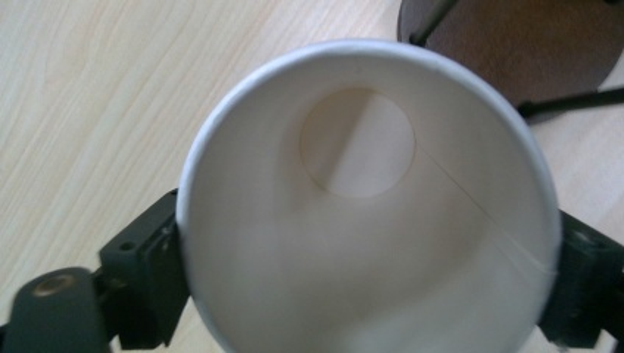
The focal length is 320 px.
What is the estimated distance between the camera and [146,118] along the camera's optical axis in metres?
0.192

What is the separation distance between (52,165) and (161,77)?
0.304 feet

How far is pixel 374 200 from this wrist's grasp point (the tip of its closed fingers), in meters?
0.050

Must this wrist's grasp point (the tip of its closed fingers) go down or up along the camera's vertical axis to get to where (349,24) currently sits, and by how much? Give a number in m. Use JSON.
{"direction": "up", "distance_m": 0.092}

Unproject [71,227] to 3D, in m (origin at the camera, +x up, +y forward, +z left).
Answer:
(-0.032, 0.204, 0.155)

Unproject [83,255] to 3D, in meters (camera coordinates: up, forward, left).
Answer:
(-0.051, 0.204, 0.148)

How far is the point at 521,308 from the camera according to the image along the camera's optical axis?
0.068 metres

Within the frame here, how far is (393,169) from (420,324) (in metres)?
0.095

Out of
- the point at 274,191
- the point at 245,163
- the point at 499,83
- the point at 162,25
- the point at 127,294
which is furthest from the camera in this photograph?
the point at 162,25

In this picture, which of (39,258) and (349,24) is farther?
(39,258)

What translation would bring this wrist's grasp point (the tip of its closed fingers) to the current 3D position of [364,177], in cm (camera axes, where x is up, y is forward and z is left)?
(0.7, 5.7, -1.8)

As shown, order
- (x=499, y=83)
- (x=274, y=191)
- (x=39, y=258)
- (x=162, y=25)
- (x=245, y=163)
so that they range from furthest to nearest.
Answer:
(x=39, y=258) > (x=162, y=25) > (x=499, y=83) > (x=274, y=191) > (x=245, y=163)

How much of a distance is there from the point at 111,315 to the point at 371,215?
10.7cm

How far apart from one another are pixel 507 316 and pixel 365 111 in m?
0.116

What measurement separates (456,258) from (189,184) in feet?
0.236

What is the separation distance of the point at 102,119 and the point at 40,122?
0.043m

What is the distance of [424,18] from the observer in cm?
16.1

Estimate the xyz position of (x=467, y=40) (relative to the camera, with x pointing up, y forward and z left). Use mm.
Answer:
(68, 159, -78)

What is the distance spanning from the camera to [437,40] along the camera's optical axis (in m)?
0.161

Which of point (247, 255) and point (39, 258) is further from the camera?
point (39, 258)

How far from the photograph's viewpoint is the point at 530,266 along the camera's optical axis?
67mm

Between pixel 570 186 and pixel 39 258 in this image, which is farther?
pixel 39 258

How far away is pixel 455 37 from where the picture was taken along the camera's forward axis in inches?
6.28

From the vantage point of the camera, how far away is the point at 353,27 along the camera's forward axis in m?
0.175

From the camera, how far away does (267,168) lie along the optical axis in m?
0.109

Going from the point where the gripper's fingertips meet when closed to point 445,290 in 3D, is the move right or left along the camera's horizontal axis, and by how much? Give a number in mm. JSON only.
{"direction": "right", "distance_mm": 26}

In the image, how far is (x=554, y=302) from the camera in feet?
0.210
